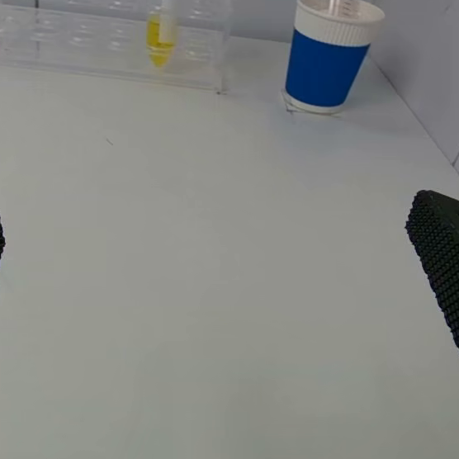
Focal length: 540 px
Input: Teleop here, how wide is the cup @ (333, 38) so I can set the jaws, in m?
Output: 0.064 metres
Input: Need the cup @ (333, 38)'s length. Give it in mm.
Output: 91 millimetres
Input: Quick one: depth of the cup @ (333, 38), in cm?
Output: 45.6 centimetres
